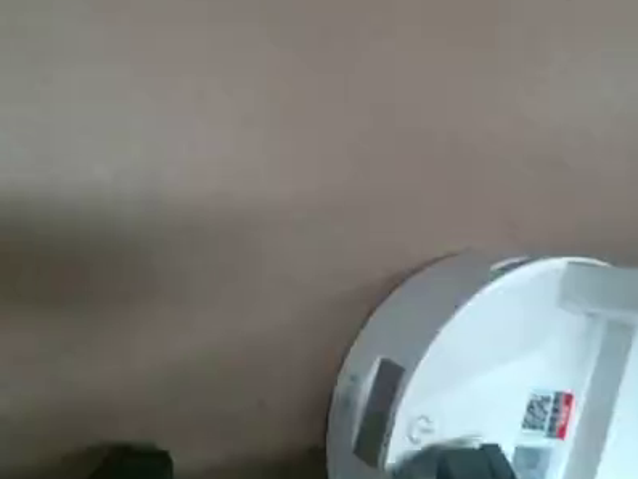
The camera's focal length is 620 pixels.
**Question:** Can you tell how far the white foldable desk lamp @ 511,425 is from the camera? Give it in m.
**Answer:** Approx. 0.17 m

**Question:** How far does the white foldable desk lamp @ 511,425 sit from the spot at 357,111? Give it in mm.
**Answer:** Approx. 100 mm

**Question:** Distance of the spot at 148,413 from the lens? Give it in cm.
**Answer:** Approx. 17 cm

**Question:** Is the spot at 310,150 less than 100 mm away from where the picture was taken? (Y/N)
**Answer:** N

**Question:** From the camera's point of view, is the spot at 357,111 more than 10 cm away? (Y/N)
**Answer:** Y

